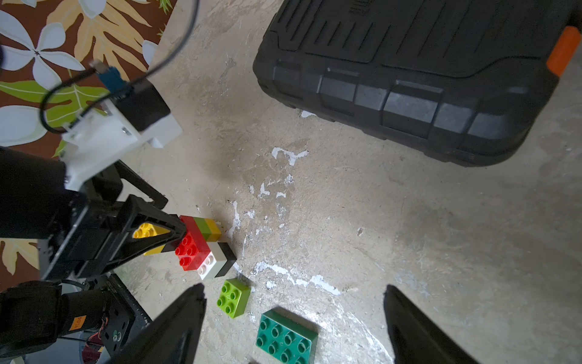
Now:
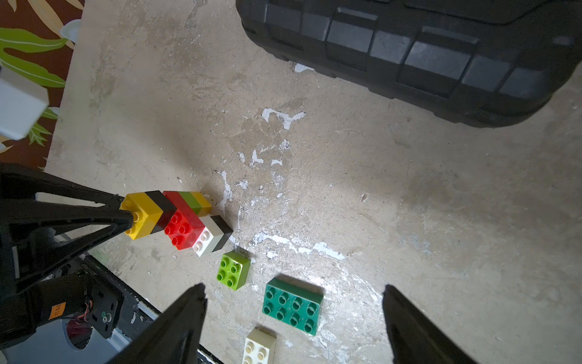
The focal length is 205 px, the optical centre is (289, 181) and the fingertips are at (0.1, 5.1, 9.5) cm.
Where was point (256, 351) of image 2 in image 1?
out of view
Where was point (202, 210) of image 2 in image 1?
[211, 236]
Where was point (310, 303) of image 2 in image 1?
[302, 339]
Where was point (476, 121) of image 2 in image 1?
[459, 160]
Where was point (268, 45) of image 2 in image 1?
[277, 96]
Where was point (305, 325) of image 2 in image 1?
[296, 362]
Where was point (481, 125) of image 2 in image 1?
[465, 164]
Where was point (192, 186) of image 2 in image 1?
[207, 213]
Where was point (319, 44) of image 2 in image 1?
[314, 95]
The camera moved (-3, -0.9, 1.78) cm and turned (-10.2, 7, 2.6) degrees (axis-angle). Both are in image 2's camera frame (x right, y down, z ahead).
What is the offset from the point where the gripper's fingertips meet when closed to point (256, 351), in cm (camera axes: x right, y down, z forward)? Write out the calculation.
Same point in image 1: out of view, so can't triangulate
Depth by eye ≈ 23.4 cm
Right of the camera ≈ -3.8 cm
Down from the camera ≈ 18.2 cm
From the fingertips = (right, down, depth) − fingertips = (-3.8, 18.2, 23.4) − (0.1, 5.1, 9.5) = (-3.9, 13.1, 13.9) cm
Is that point where the fingertips would close? no
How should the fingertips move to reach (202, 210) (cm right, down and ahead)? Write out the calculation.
Same point in image 1: (211, 236)
Lens distortion: small
With the camera's turn undone = (211, 236) rotated by (10.2, -7, -2.6) degrees = (186, 204)
Shift in x = 186 − 202 = -16 px
Pixels from centre = 186 − 289 = -103 px
Depth = (focal length × move right − pixels from centre × move ahead) ÷ shift = (205 × (-3) − (-103) × 1.78) ÷ (-16) = (-615 − (-183.34)) ÷ (-16) = -431.66 ÷ (-16) = 27.0 cm
Right of the camera ≈ -11.5 cm
Down from the camera ≈ 3.6 cm
From the fingertips = (right, down, depth) − fingertips = (-11.5, 3.6, 27.0) − (0.1, 5.1, 9.5) = (-11.6, -1.5, 17.5) cm
Is that point where the fingertips would close? no
